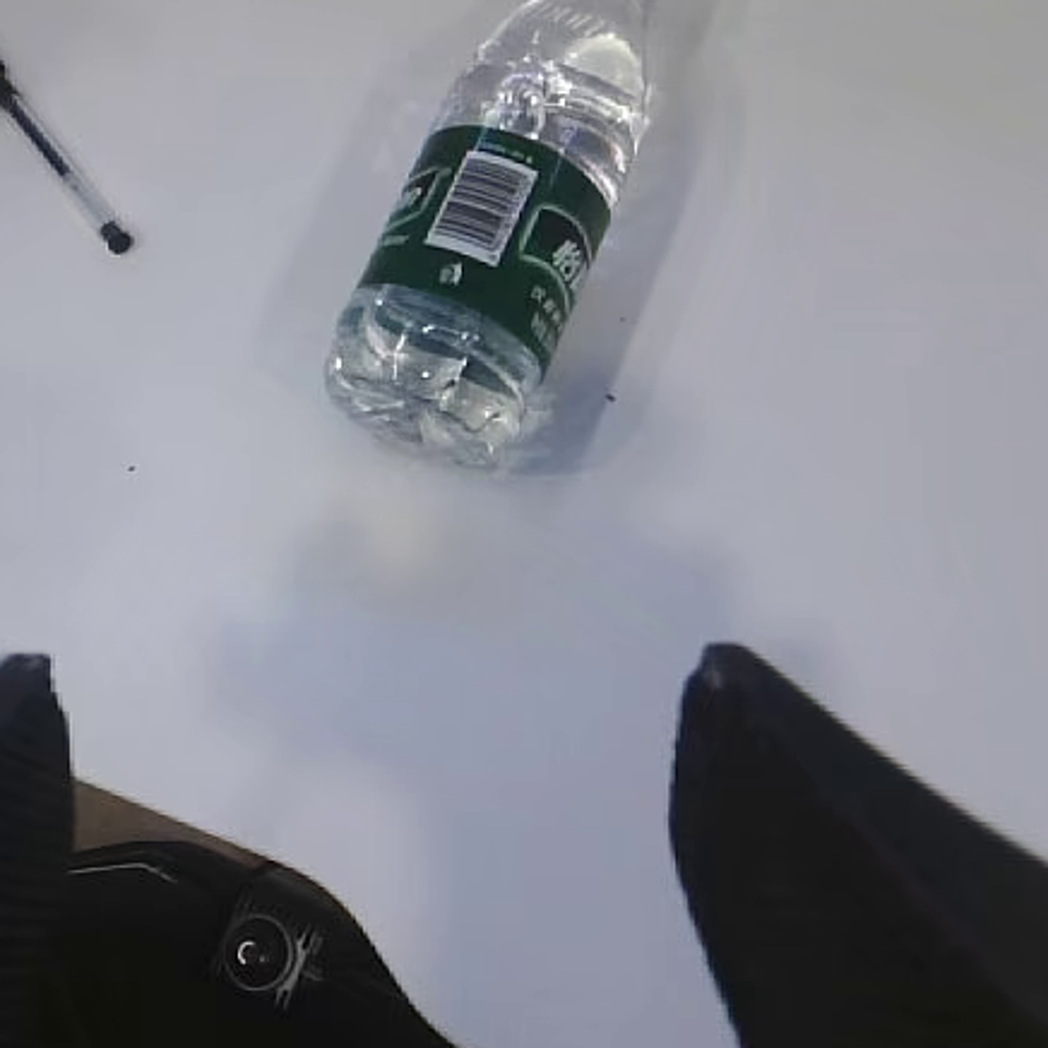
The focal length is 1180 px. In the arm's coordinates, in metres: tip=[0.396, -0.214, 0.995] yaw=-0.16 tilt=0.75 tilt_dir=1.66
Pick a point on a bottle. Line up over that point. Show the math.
Bottle: pixel (503, 219)
Going straight down, the gripper lands at: (522, 747)
Offset right in the picture ≈ 0.005 m
Offset up in the picture ≈ 0.138 m
Picture right, in the arm's axes = (cos(yaw), sin(yaw)) = (cos(-0.16), sin(-0.16)) = (0.987, -0.159)
Picture up, in the arm's axes = (-sin(yaw), cos(yaw)) = (0.159, 0.987)
Move = offset right × picture right + offset up × picture up = 0.005 × (0.987, -0.159) + 0.138 × (0.159, 0.987) = (0.027, 0.135) m
New position = tip + move = (0.396, -0.214) + (0.027, 0.135) = (0.423, -0.079) m
Distance to move = √(0.027² + 0.135²) = 0.138 m
Lined up already (within 0.02 m)? 0.138 ≥ 0.02, so no
